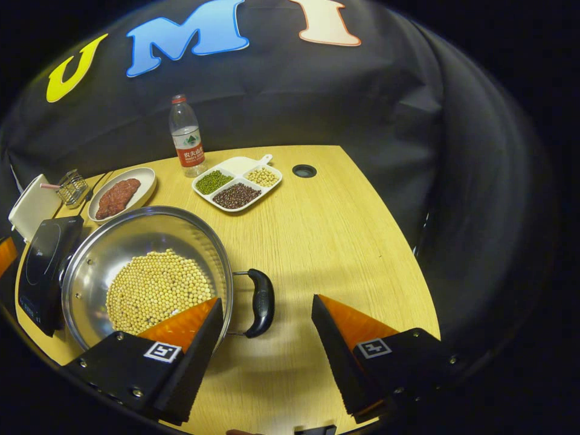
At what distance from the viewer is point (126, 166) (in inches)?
17.65

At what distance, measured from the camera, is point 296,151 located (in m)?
0.498

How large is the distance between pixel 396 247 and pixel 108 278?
47.6 centimetres

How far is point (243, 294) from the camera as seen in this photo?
0.223 meters

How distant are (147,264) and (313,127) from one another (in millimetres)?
534

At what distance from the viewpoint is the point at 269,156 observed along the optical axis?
42.6 cm

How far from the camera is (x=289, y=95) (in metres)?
0.402

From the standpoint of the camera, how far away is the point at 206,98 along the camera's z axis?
36.6cm

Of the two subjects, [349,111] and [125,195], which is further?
[349,111]

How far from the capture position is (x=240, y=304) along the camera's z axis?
212mm

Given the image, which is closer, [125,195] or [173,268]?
[173,268]

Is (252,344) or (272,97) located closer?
(252,344)

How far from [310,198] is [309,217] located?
5.4 cm

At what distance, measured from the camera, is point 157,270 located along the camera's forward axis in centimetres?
22.6

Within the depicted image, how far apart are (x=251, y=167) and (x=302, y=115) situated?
0.745ft

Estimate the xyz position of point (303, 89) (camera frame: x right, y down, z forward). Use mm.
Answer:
(49, -369, 390)

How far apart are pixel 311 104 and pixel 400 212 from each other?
0.496m

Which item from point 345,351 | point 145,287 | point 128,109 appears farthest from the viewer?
point 128,109

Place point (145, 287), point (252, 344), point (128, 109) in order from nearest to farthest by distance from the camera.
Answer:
point (252, 344) → point (145, 287) → point (128, 109)

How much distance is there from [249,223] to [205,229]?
0.344ft

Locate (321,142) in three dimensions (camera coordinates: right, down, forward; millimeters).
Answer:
(97, -250, 528)

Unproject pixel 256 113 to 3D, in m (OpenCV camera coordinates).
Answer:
(-0.078, -0.309, 0.435)

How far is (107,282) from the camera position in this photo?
7.36 inches
